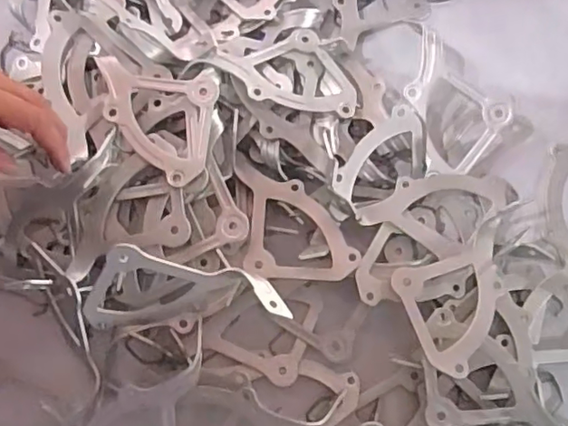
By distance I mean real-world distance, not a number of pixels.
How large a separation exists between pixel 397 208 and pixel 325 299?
0.096 metres

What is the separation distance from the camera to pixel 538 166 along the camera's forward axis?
513mm

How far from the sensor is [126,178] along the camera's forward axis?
0.453 m

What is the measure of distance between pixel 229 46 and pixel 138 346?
0.846 ft

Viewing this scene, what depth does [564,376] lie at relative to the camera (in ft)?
1.558

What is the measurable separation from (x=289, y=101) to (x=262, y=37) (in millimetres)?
72

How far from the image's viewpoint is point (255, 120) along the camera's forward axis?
1.569 ft

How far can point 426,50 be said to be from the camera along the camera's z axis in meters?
0.485

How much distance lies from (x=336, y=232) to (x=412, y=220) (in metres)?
0.068

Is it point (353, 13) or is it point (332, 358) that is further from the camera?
point (353, 13)

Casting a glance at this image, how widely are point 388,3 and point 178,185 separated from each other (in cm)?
26.7

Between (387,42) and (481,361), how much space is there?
290mm

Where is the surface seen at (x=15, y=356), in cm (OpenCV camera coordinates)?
(-21.9, 11.7, 47.1)

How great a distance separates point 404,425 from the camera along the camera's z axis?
0.459 m

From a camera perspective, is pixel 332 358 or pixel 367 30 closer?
pixel 332 358

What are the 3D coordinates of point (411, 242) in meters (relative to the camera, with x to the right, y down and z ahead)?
(0.107, 0.025, 0.483)

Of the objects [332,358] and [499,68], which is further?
[499,68]

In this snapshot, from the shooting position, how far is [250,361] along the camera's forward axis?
466mm

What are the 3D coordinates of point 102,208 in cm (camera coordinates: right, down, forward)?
(-14.1, -0.3, 45.0)

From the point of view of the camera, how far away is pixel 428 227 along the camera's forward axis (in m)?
0.485

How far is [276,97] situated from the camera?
1.528 ft
